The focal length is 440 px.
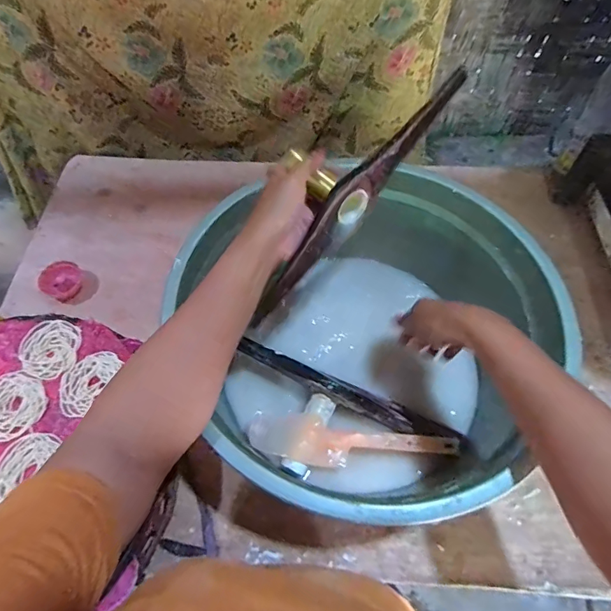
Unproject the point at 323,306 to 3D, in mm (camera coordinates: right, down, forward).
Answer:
(24, -1, 651)

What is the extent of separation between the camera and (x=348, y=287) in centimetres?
66.7

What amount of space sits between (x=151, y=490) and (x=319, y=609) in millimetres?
149

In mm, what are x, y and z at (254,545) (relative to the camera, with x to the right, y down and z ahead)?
(-59, 266, 510)

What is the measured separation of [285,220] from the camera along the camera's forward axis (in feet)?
1.372

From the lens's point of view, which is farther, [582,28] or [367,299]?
[582,28]

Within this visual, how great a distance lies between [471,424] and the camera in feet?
1.880

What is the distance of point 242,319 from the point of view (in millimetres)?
408

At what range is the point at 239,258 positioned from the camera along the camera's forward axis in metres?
0.402

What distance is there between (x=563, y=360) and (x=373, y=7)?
0.563 meters

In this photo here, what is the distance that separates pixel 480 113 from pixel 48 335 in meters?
0.922

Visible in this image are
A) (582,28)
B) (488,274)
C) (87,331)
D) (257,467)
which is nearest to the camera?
(257,467)

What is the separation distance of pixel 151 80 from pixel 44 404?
0.566m

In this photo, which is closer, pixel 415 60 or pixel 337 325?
pixel 337 325

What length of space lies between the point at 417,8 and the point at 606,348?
0.583 meters

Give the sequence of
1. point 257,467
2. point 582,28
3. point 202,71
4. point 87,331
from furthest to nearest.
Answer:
point 582,28
point 202,71
point 87,331
point 257,467

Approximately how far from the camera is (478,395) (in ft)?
1.910

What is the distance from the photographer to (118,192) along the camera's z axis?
0.758 meters

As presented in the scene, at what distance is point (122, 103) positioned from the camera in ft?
2.527

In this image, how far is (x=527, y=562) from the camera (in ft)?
1.715

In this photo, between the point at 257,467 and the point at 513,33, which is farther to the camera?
the point at 513,33

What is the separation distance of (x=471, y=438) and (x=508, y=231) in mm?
252

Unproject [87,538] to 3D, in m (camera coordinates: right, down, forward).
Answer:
(-0.136, 0.143, 0.274)
